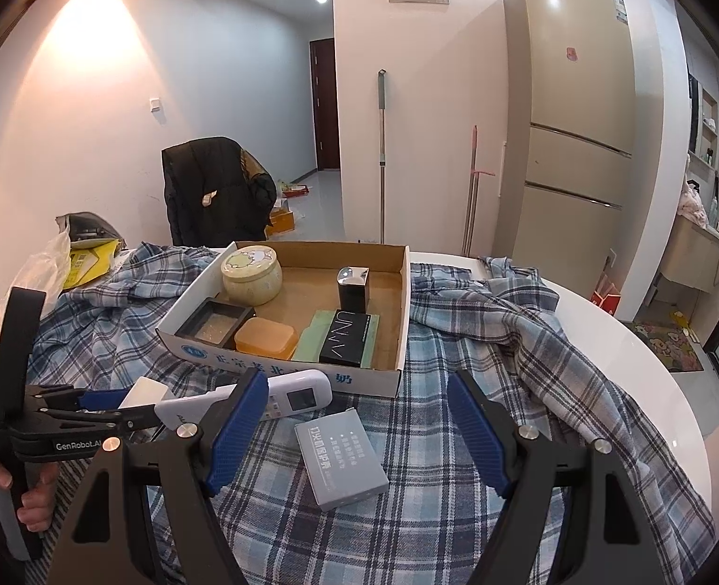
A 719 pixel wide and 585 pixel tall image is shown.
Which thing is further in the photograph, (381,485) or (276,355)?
(276,355)

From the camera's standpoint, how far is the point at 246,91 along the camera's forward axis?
2.230 metres

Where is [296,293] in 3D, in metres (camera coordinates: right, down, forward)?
(-0.076, 0.001, 0.344)

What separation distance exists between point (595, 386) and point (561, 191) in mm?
1120

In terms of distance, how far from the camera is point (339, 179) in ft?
12.262

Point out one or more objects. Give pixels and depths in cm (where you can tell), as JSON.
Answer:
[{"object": "round white table", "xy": [638, 358]}, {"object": "fridge", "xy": [577, 122]}, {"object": "cardboard tray", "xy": [399, 320]}, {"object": "grey flat box", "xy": [340, 457], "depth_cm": 16.6}, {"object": "white remote", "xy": [286, 397], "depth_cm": 20.0}, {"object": "dark jacket", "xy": [216, 188], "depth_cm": 130.6}]

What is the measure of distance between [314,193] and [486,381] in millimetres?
3264

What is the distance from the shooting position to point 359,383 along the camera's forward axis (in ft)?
0.718

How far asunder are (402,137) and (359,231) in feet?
2.135

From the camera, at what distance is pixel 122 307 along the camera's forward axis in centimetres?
30.5

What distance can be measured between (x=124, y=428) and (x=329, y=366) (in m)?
0.171

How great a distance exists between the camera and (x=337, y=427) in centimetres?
18.5

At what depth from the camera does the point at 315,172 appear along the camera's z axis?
4167mm

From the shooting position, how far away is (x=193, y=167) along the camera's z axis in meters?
1.228

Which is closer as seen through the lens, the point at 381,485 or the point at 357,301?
the point at 381,485

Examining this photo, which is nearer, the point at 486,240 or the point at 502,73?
the point at 502,73

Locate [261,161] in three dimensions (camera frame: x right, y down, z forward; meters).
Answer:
(-1.063, -1.428, 2.802)

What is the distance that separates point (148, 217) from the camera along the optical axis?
1557mm
